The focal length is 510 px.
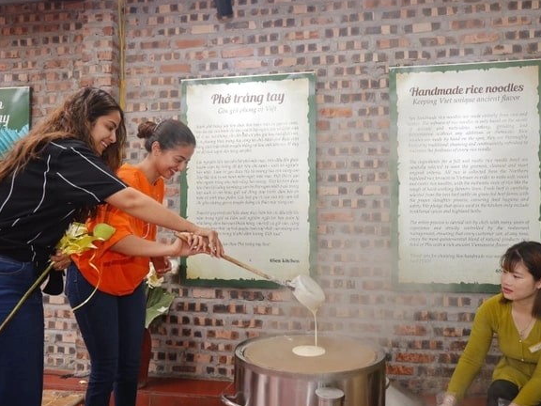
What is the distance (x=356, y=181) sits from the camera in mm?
3123

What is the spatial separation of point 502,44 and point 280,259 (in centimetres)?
185

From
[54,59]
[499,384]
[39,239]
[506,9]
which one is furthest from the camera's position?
[54,59]

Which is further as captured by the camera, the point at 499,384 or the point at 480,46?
the point at 480,46

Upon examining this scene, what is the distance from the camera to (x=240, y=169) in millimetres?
3258

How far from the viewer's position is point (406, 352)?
3034 mm

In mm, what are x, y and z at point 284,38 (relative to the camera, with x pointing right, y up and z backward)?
(88, 1055, -3234)

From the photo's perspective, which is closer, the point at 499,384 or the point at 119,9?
the point at 499,384

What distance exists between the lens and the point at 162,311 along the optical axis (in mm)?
3082

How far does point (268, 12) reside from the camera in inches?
128

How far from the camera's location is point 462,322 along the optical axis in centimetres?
296

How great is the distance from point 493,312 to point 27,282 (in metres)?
2.01

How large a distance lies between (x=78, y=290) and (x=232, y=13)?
6.73 feet

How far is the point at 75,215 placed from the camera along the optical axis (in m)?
1.85

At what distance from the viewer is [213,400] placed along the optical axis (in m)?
2.98

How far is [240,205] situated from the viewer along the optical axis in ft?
10.7

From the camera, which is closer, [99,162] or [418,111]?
[99,162]

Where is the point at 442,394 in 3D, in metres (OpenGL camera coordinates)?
(0.87, -0.96, -2.51)

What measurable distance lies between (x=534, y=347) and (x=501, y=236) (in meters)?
0.79

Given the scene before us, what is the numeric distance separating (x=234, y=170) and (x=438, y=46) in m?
1.47

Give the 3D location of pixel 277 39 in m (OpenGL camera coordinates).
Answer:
(0.05, 1.05, -3.25)

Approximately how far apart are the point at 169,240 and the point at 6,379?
68.4 inches

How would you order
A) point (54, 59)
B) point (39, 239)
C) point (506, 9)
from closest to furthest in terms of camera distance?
point (39, 239) → point (506, 9) → point (54, 59)
